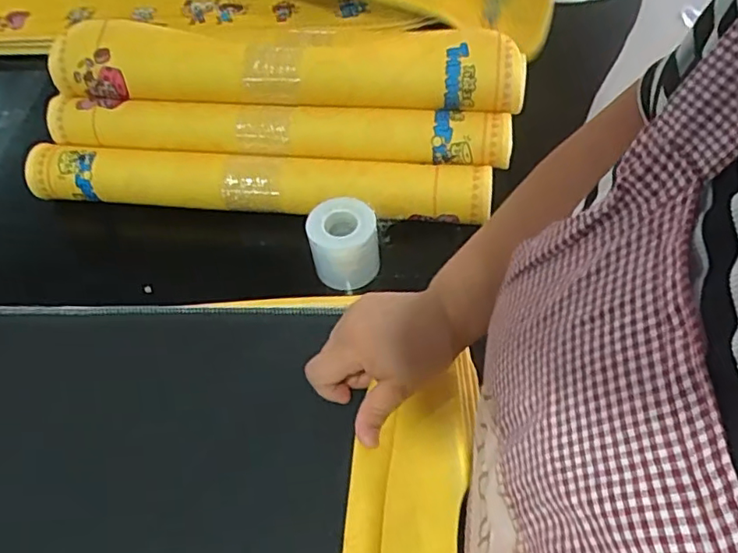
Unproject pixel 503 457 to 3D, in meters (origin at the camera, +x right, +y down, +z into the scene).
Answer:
(0.056, 0.075, 0.242)

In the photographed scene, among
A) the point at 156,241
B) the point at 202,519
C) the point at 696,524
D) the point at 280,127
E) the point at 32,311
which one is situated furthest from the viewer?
the point at 156,241

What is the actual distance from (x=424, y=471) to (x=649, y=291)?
0.288m

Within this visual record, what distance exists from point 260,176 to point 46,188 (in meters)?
0.247

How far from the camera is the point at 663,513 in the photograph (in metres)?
0.163

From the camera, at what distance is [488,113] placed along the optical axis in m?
0.598

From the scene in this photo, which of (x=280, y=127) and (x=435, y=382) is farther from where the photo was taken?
(x=280, y=127)

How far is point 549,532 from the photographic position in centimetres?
20.7

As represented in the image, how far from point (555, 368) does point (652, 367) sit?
4.3 centimetres

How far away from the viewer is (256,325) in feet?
1.750

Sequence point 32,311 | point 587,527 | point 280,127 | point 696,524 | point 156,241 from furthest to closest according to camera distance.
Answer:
point 156,241, point 280,127, point 32,311, point 587,527, point 696,524

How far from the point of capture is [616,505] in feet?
0.580

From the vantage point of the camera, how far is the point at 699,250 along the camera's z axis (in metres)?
0.190

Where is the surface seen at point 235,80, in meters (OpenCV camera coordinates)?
(-0.146, -0.214, 0.648)

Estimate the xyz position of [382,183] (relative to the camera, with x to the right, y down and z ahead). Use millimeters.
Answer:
(14, -97, 616)

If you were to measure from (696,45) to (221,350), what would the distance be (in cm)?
41.2

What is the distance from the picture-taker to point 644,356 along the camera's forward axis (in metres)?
0.190

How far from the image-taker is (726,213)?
0.189 metres

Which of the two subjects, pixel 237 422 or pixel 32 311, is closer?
pixel 237 422

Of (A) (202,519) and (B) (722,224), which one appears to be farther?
(A) (202,519)

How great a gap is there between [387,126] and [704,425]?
50.8 cm

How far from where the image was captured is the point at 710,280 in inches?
7.18
